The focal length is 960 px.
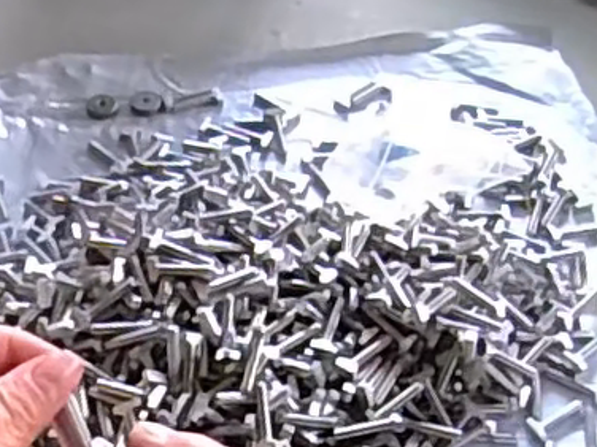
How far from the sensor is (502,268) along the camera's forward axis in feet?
2.782

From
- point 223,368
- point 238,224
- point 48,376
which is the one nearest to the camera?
point 48,376

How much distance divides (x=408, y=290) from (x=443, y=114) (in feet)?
0.969

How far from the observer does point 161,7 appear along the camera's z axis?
1125mm

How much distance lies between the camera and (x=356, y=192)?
0.915 m

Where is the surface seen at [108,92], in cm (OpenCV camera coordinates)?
(-19.8, -13.8, 103.2)

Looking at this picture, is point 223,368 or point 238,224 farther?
point 238,224

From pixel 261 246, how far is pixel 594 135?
420mm

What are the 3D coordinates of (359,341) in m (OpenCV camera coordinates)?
(0.052, 0.098, 0.784)

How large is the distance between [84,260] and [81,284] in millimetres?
32

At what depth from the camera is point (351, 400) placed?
2.455ft

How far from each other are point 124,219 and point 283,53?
13.69 inches

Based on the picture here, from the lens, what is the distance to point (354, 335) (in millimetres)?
785

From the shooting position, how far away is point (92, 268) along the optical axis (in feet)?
2.608

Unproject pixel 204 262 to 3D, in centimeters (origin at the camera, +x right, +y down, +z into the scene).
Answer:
(-7.5, 3.2, 78.0)

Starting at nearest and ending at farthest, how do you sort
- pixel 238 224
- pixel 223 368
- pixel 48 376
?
pixel 48 376 < pixel 223 368 < pixel 238 224

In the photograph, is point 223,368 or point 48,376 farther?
point 223,368

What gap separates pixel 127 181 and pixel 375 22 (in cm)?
40.2

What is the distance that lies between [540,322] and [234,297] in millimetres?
276

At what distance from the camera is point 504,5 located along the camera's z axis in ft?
3.814

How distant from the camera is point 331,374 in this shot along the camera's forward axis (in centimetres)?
76.2

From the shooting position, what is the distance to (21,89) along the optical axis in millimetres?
1028
